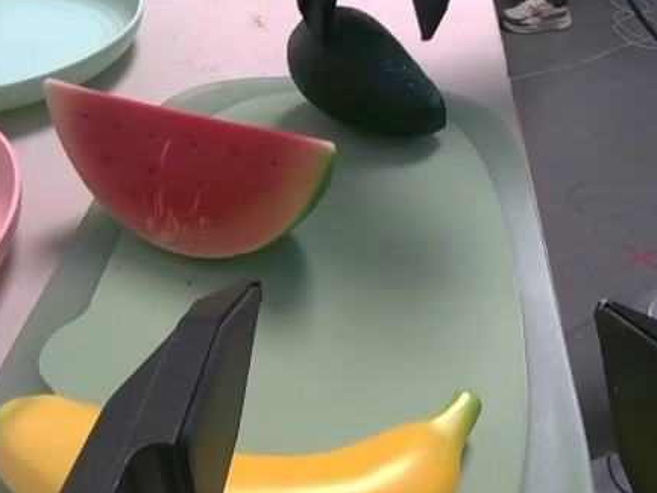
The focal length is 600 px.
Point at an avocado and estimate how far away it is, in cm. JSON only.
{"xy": [357, 76], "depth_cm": 31.6}
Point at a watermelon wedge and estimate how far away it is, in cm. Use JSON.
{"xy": [208, 187], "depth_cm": 23.6}
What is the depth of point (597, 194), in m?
1.523
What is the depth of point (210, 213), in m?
0.242
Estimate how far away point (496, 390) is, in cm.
23.1
